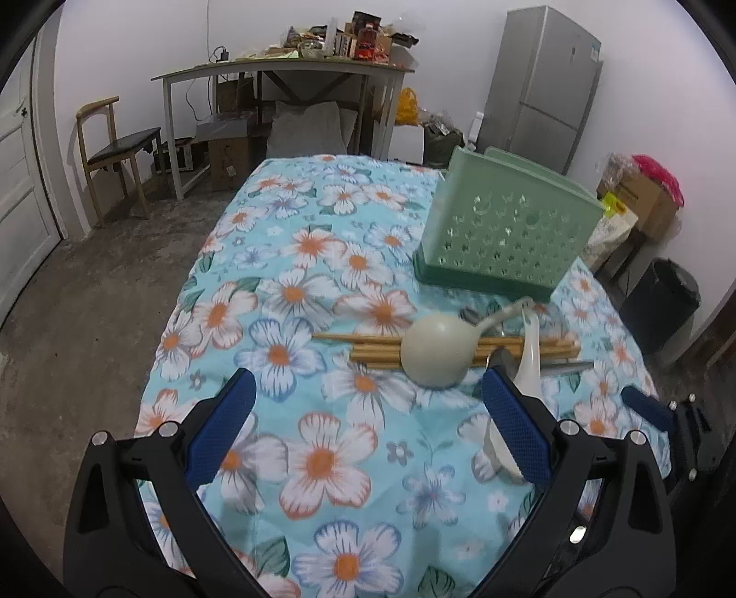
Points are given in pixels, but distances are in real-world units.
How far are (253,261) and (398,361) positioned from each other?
17.1 cm

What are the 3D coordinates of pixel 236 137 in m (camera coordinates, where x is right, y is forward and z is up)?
(-0.682, 1.173, 0.799)

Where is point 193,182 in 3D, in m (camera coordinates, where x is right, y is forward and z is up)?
(-1.045, 1.351, 0.658)

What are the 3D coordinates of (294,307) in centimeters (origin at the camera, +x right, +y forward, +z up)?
(-6.1, 22.1, -1.1)

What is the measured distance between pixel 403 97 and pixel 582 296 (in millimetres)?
2059

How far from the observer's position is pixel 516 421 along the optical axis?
0.249 feet

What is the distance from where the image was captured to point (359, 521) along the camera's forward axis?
12.7 cm

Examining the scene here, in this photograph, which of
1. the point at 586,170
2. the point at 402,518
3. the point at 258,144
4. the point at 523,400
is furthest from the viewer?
the point at 586,170

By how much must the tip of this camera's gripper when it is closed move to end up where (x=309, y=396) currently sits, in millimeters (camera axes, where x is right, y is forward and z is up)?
(-40, 47, -34)

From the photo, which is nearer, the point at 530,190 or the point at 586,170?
the point at 530,190

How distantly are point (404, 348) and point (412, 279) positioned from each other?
88 mm

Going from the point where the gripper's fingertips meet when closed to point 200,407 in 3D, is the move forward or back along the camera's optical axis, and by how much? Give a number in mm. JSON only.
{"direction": "back", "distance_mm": 57}

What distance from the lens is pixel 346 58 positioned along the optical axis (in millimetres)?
1113

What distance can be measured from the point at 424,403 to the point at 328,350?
81 millimetres

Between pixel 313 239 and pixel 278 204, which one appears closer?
pixel 313 239

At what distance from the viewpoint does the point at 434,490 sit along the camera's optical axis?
144 millimetres

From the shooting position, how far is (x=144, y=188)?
4.364 ft

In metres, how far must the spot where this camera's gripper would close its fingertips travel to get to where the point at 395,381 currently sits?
0.078

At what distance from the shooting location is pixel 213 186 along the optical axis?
1324 mm

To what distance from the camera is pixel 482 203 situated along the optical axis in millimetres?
227

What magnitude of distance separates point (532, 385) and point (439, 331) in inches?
3.87

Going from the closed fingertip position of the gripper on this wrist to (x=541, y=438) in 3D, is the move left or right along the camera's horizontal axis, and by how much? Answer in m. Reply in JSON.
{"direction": "right", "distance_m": 0.048}

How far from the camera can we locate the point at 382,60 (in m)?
1.411

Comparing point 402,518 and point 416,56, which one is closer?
point 402,518

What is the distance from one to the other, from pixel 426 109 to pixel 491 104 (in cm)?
56.7

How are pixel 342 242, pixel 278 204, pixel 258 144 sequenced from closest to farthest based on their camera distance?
pixel 342 242 → pixel 278 204 → pixel 258 144

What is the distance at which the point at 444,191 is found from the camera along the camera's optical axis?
9.31 inches
